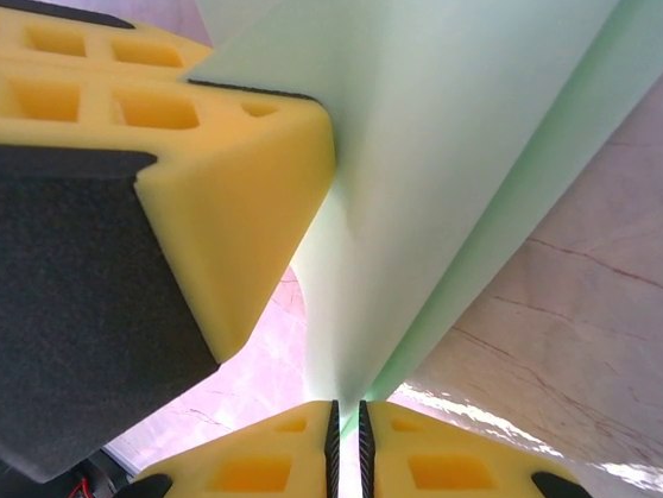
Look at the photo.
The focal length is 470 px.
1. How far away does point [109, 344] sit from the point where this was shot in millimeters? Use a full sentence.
From the viewpoint of this photo, point [109, 344] is 58 millimeters away.
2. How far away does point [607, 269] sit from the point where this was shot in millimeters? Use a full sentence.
Along the camera's viewing axis, point [607, 269] is 63 millimeters out.
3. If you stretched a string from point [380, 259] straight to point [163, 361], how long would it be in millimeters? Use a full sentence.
Taking depth into account, point [380, 259] and point [163, 361] are 41 millimeters apart.
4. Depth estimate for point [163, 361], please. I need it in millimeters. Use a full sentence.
The picture puts point [163, 361] at a depth of 64 millimeters.
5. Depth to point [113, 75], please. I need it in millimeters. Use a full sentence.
The z-distance from the camera to point [113, 75] is 61 millimeters.
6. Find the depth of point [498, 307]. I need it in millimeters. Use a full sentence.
From the viewpoint of this photo, point [498, 307] is 77 millimeters away.
